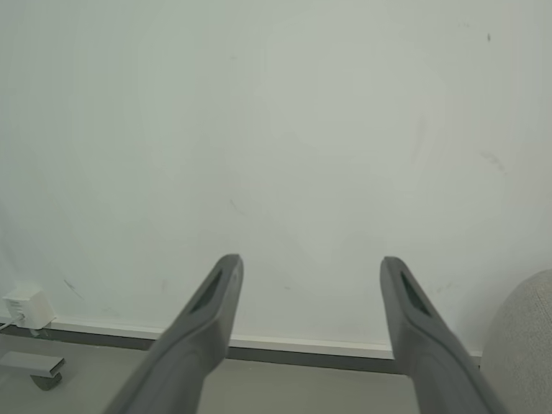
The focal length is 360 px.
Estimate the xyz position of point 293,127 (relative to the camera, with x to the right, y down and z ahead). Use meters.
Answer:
(0.029, -0.124, 0.573)

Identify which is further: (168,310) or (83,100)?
(168,310)

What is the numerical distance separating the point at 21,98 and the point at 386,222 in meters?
0.714

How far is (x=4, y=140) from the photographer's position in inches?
30.61

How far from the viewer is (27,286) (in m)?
0.931

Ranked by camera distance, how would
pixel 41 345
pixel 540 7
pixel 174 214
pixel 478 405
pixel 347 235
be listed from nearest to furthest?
pixel 478 405 < pixel 540 7 < pixel 347 235 < pixel 174 214 < pixel 41 345

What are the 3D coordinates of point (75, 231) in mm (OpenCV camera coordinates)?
(-434, 56, 808)

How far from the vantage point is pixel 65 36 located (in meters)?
0.647

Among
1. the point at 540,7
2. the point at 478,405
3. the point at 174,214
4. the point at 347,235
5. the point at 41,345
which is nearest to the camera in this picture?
the point at 478,405

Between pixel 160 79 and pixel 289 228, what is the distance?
32.4 cm

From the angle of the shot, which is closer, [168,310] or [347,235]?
[347,235]

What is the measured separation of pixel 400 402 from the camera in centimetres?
61.3

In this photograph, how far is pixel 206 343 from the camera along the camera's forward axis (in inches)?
3.30

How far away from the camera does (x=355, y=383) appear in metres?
0.674

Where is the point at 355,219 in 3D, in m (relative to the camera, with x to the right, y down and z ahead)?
(0.135, 0.022, 0.592)

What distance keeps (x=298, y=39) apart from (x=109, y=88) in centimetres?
34.2

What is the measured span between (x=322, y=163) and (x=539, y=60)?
0.324 m

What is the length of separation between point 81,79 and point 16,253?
0.502 meters

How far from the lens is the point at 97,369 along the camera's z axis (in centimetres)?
84.8

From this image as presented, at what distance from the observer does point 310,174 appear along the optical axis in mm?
590

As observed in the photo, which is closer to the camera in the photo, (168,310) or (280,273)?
(280,273)

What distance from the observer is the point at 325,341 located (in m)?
0.706

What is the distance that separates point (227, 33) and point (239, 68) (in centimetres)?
4.9
